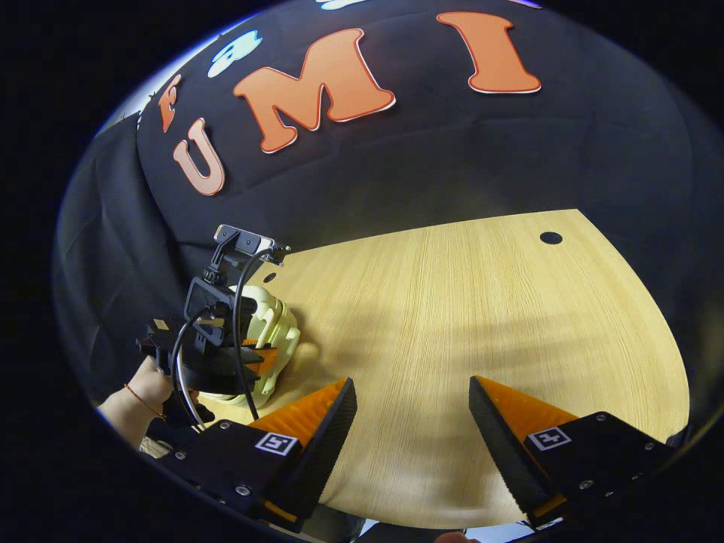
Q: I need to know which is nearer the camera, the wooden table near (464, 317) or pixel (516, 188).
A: the wooden table near (464, 317)
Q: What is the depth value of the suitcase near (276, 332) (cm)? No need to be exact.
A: 39 cm
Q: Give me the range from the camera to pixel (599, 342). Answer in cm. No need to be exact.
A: 20 cm
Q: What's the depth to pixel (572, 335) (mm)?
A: 236 mm
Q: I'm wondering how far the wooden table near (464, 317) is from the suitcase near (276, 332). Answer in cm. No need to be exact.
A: 32 cm
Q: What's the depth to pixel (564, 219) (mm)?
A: 421 mm
